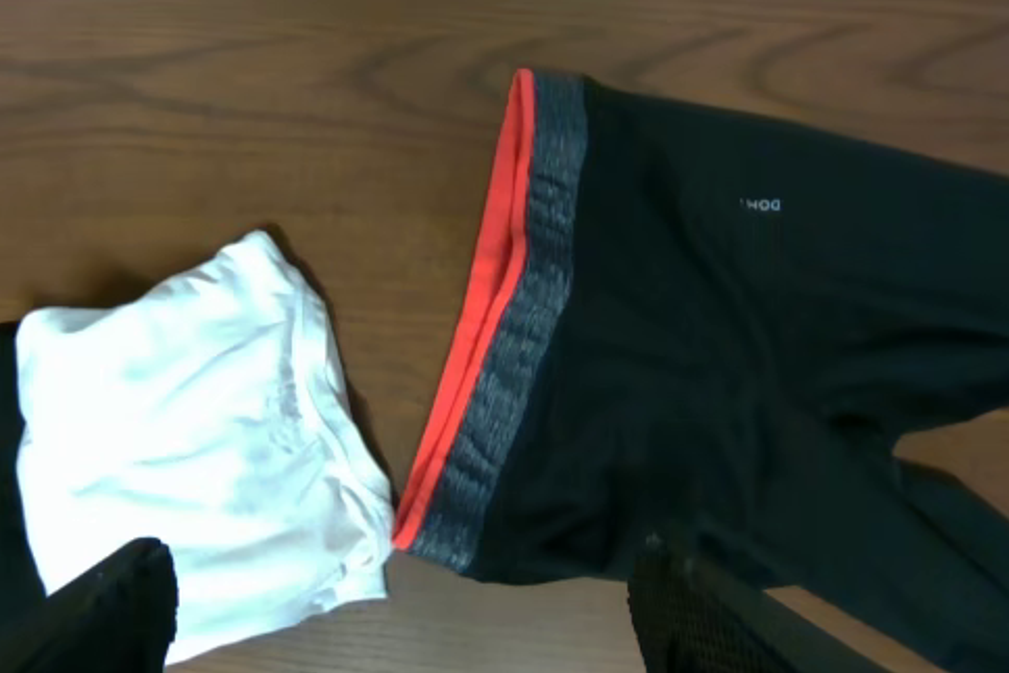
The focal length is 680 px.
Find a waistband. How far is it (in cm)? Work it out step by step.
Position in the image: (518, 290)
Edges: (441, 563), (570, 78)
Apparent size = √((570 − 441)² + (563 − 78)²) = 502 px
True size ≈ 34.0 cm
Depth = focal length × true size ÷ apparent size = 680 × 34.0 ÷ 502 = 46.1 cm
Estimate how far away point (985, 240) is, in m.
0.448
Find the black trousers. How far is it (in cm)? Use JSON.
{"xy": [768, 296], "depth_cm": 45.5}
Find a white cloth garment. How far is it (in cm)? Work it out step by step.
Position in the image: (194, 449)
Edges: (132, 303), (251, 634)
Apparent size = √((251 − 132)² + (634 − 303)²) = 352 px
True size ≈ 20.6 cm
Depth = focal length × true size ÷ apparent size = 680 × 20.6 ÷ 352 = 39.8 cm
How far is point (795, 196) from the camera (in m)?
0.466
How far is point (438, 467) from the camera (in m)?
0.439
